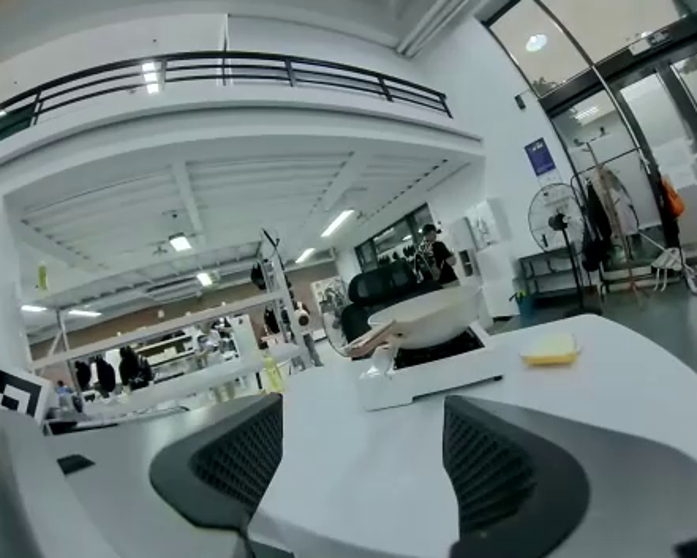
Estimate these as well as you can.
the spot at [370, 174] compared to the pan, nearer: The pan
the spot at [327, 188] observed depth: 12 feet
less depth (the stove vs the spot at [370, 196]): The stove
